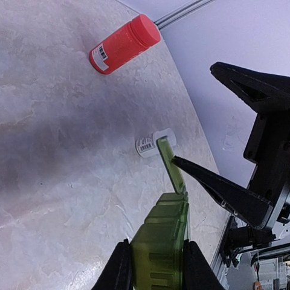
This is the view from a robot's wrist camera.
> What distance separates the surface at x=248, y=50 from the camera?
Roughly 62.8 cm from the viewpoint.
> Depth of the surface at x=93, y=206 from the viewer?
23.6 cm.
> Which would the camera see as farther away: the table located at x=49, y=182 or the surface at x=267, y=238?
The surface at x=267, y=238, it's more distant.
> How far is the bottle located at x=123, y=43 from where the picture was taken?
28.4 cm.
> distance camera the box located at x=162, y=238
About 8.1 cm from the camera.
